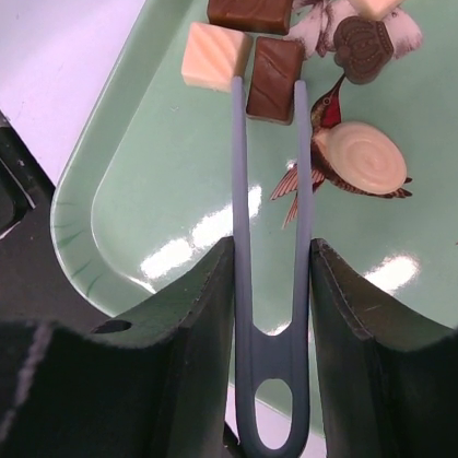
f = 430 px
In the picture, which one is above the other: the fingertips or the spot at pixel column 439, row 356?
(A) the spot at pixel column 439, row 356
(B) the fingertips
B
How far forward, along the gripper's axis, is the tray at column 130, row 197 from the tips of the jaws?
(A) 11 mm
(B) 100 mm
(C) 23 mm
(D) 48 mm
D
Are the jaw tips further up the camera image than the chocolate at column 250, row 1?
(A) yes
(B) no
B
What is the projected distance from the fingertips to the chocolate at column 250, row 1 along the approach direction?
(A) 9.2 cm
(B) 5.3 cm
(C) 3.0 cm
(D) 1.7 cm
A
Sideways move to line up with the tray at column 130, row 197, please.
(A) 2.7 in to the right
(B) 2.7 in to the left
B
